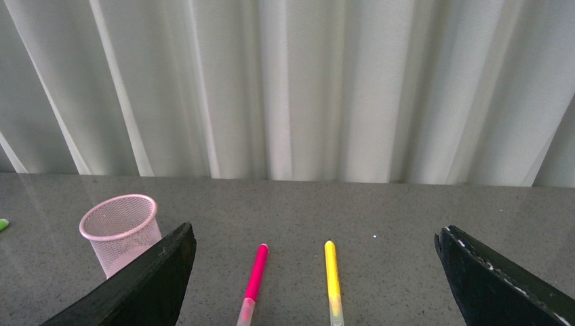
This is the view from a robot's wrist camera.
Let me know whether the spot at pixel (193, 54) is farther from the camera than 0.2 m.
(a) No
(b) Yes
b
Camera-to-pink pen at pixel (255, 279) range?
(a) 0.830 m
(b) 0.186 m
(c) 0.393 m
c
distance camera the spot at pixel (196, 217)
(a) 0.533 m
(b) 0.282 m
a
does the camera sit more than 1.1 m from the spot at pixel (299, 99)
(a) Yes
(b) No
b
Which is more close to camera, the spot at pixel (159, 248) or the spot at pixel (433, 106)?
(a) the spot at pixel (433, 106)
(b) the spot at pixel (159, 248)
b
